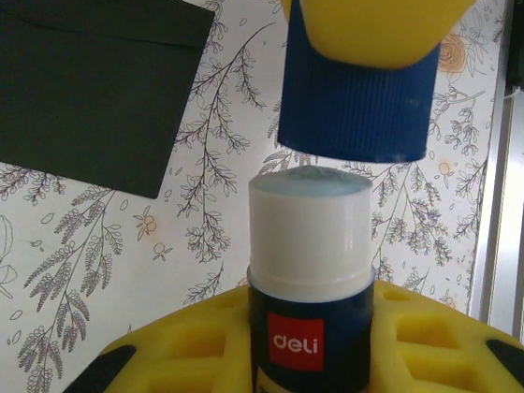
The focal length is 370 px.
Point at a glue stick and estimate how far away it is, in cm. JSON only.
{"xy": [311, 273], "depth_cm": 6.0}
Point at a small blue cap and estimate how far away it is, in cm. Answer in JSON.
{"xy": [343, 111], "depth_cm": 5.5}
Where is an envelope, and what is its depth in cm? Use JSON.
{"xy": [100, 51], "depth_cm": 20.9}
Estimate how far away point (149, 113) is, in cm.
21.2
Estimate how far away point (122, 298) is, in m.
0.192
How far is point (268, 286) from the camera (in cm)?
6.3
